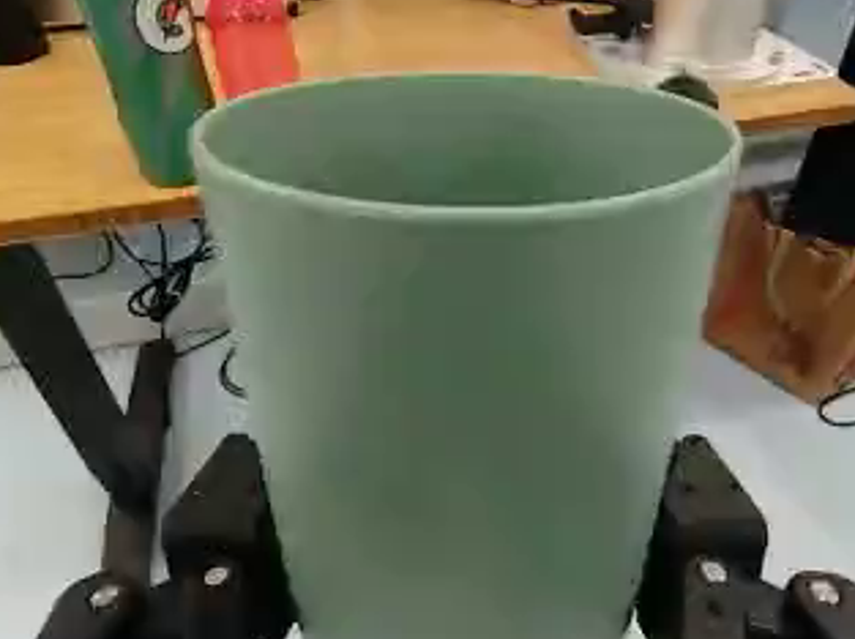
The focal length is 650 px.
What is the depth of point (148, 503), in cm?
104.2
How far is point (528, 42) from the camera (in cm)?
78.2
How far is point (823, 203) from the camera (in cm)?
138.2
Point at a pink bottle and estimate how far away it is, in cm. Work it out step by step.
Pixel: (247, 1)
Edge pixels: (208, 22), (286, 8)
Size in pixels = sqrt((286 - 208)^2 + (22 - 8)^2) = 79 px
Actual size: about 6.1 cm
Distance = focal length * actual size / size in pixels = 650 * 6.1 / 79 = 50.2 cm
